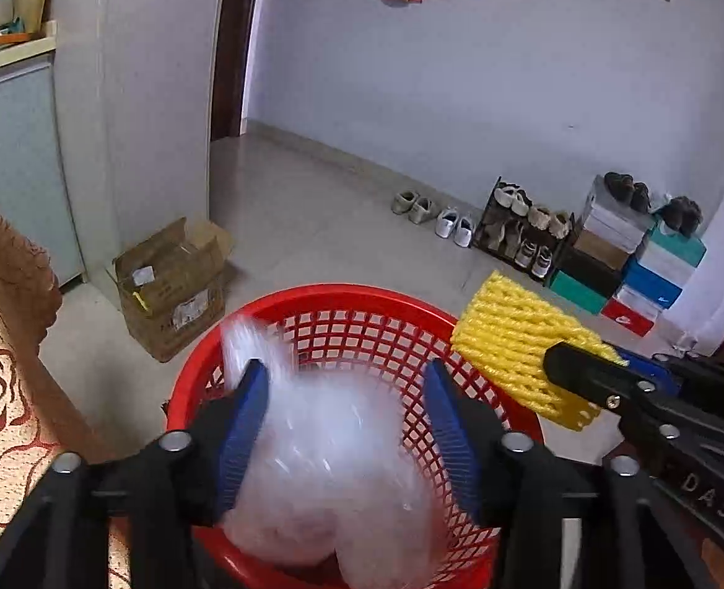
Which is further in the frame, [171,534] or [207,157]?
[207,157]

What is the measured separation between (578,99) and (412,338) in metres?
1.584

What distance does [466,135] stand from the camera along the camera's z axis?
1609 millimetres

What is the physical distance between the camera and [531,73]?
4.302 feet

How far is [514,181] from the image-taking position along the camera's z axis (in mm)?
1616

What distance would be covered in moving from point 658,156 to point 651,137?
89 mm

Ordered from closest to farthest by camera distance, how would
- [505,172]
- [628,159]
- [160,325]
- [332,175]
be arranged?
[160,325]
[628,159]
[505,172]
[332,175]

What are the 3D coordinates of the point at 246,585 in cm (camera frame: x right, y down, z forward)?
(-4.3, 11.6, 11.4)

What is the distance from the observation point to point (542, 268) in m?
1.520

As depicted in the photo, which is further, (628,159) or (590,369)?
(628,159)

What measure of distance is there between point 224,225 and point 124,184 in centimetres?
68.5

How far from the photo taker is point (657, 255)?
1254 mm

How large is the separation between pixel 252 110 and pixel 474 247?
5.024 feet

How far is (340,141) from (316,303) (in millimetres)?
1876

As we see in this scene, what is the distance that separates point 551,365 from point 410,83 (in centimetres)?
177.4

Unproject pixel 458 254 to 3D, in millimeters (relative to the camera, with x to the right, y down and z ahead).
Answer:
(412, -167, 1585)

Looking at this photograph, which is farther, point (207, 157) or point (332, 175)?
point (332, 175)

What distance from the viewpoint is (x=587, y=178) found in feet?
4.702

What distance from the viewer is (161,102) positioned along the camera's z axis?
0.680m

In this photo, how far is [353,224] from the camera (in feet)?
5.184

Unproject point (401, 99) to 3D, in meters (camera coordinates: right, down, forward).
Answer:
(0.199, -0.927, 1.653)

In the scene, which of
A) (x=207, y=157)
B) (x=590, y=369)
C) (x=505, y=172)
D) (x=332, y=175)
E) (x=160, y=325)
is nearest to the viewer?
(x=590, y=369)

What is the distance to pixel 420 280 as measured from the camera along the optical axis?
1.402 meters
